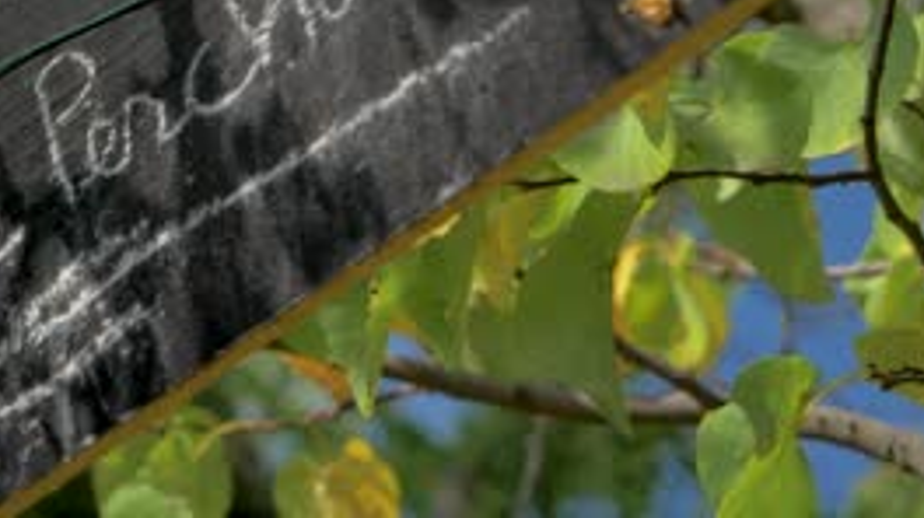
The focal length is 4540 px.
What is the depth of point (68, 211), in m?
1.48
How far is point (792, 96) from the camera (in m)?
1.48
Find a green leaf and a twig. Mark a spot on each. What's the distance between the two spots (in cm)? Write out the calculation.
Green leaf: at (565, 309), depth ≈ 153.0 cm
Twig: at (719, 173), depth ≈ 148.6 cm
Difference in the image plane ≈ 6.7 cm
Depth difference = 153.0 - 148.6 = 4.4 cm
Distance = sqrt(difference in the image plane^2 + depth difference^2) = sqrt(6.7^2 + 4.4^2) = 8.0 cm
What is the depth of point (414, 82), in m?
1.36
